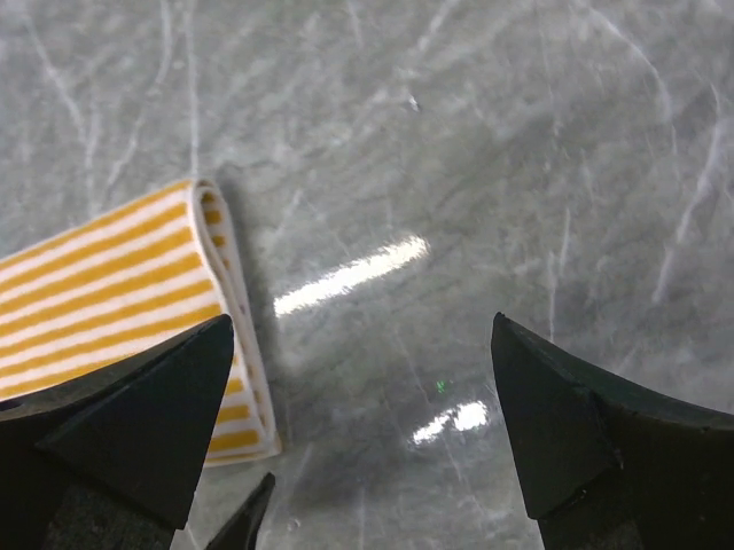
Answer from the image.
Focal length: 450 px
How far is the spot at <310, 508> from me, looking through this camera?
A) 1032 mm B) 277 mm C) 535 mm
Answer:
B
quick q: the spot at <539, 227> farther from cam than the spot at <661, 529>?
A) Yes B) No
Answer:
A
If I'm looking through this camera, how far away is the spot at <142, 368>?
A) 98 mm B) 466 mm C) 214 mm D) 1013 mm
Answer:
A
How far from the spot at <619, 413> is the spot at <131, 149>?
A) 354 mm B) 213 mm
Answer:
A
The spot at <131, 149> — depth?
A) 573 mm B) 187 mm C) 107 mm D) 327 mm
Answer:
D
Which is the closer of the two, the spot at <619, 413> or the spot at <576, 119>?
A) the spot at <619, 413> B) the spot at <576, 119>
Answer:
A
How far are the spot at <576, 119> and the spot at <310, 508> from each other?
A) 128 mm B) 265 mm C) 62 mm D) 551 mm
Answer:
B
